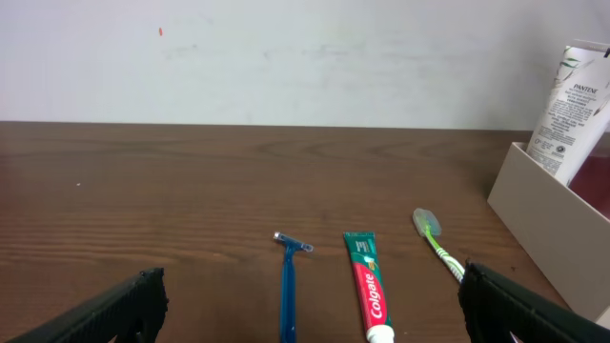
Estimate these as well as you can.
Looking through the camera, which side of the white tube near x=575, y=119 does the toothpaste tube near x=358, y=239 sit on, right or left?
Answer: Left.
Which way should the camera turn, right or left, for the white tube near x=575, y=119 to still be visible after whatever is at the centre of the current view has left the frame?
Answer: Right.
